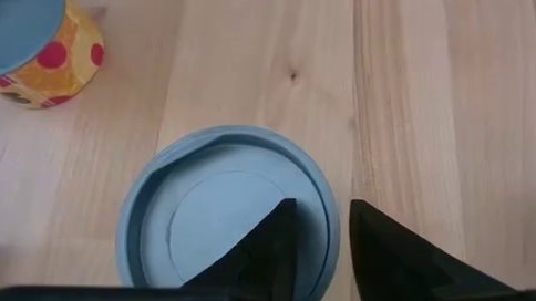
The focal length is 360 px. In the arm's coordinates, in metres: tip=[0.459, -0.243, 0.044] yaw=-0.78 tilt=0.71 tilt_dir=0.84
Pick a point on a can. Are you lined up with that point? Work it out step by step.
Can: pixel (17, 40)
Spot straight below the gripper: (320, 212)
Gap right in the image ≈ -0.139 m
Gap up in the image ≈ 0.086 m
Image right, in the arm's axes = (cos(yaw), sin(yaw)) = (cos(-0.78), sin(-0.78)) = (0.711, -0.703)
Image up, in the arm's axes = (-sin(yaw), cos(yaw)) = (0.703, 0.711)
Move = gap right × image right + gap up × image up = -0.139 × (0.711, -0.703) + 0.086 × (0.703, 0.711) = (-0.038, 0.159) m
Goal = tip + move = (0.459, -0.243) + (-0.038, 0.159) = (0.421, -0.084) m
Distance to move = √((-0.038)² + 0.159²) = 0.163 m
Lined up (within 0.02 m)? 0.163 ≥ 0.02, so no
